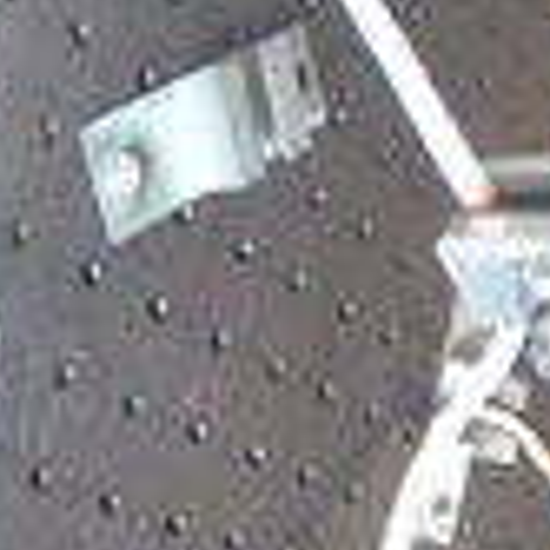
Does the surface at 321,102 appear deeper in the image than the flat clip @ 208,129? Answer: yes
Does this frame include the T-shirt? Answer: no
